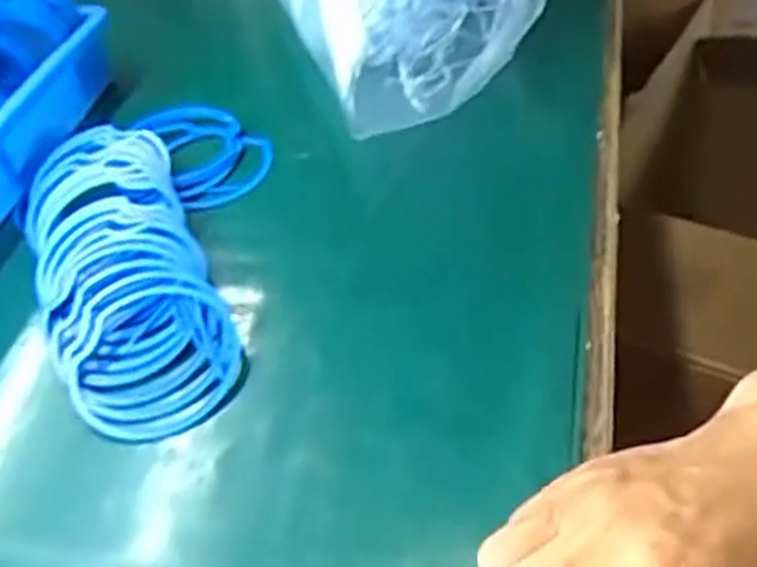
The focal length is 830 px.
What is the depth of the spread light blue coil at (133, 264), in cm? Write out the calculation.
Edge pixels: (65, 141), (178, 434)
Real size ≈ 19.4 cm
Apparent size = √((178 − 65)² + (434 − 141)²) = 314 px
Depth = focal length × real size / apparent size = 830 × 19.4 / 314 = 51.3 cm
